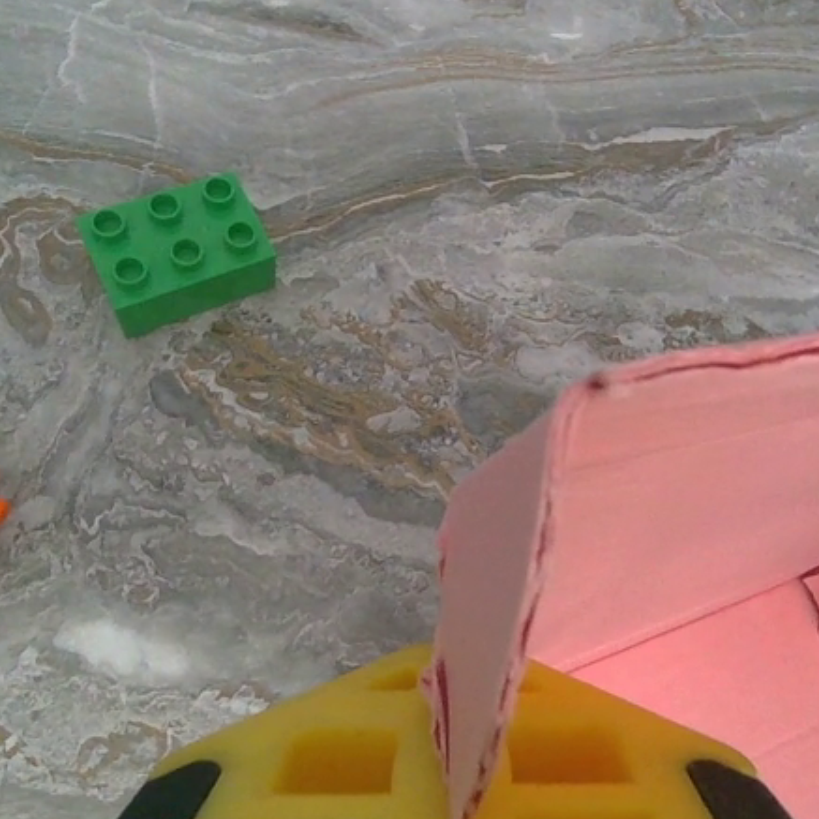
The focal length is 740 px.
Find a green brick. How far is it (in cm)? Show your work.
Position in the image: (188, 252)
Edge pixels: (100, 279), (259, 222)
Apparent span = √((259 − 100)² + (279 − 222)²) = 169 px
Physical span ≈ 4.6 cm
Distance from the camera = focal length × physical span ÷ apparent span = 740 × 4.6 ÷ 169 = 20.1 cm
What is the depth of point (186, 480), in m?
0.207
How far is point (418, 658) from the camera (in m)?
0.084
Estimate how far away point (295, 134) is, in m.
0.254
